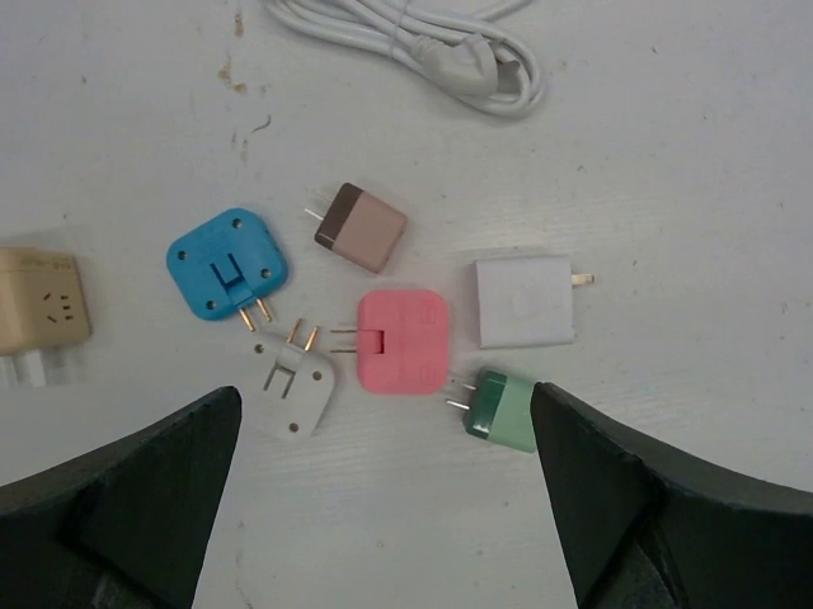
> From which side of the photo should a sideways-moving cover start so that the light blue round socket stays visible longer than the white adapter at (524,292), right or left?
Right
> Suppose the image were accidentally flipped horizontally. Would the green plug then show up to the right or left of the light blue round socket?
Left
